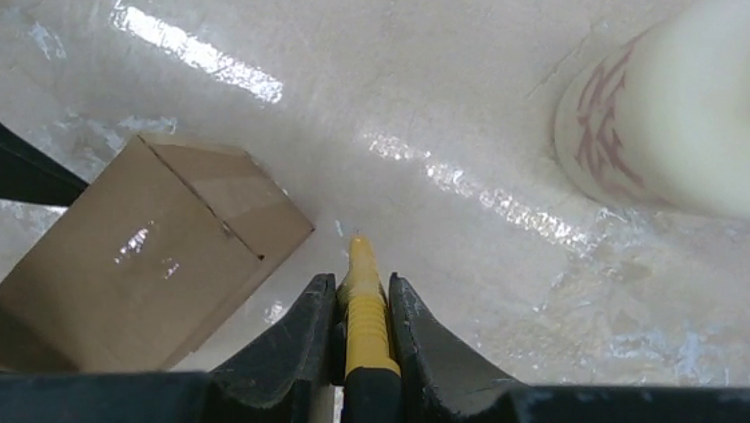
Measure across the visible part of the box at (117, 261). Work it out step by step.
Real size ~ 6.4 cm
Opposite edges: (67, 212), (201, 343)
Apparent size = sqrt((201 - 67)**2 + (343 - 212)**2) = 187 px
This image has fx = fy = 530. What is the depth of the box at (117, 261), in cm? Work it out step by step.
Distance from the camera = focal length * real size / apparent size = 530 * 6.4 / 187 = 18.1 cm
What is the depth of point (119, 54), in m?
0.29
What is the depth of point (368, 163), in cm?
28.3
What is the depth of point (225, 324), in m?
0.29
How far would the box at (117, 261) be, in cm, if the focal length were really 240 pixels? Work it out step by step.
Distance from the camera = focal length * real size / apparent size = 240 * 6.4 / 187 = 8.2 cm
